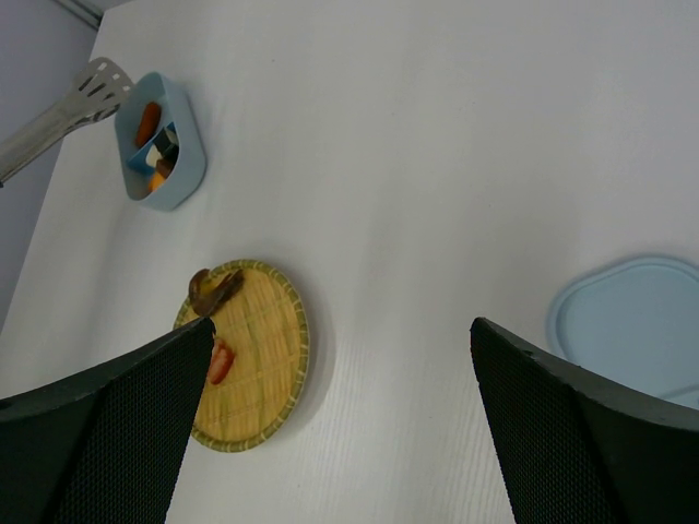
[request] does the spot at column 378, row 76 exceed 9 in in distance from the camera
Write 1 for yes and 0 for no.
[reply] 1
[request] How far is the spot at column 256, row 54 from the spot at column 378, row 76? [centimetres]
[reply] 19.2 cm
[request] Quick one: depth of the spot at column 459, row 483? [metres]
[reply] 0.300 m
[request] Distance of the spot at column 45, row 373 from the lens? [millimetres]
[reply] 593 mm
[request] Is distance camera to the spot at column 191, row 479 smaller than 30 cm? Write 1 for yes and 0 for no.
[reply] 0
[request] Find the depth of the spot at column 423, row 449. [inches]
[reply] 12.5 in
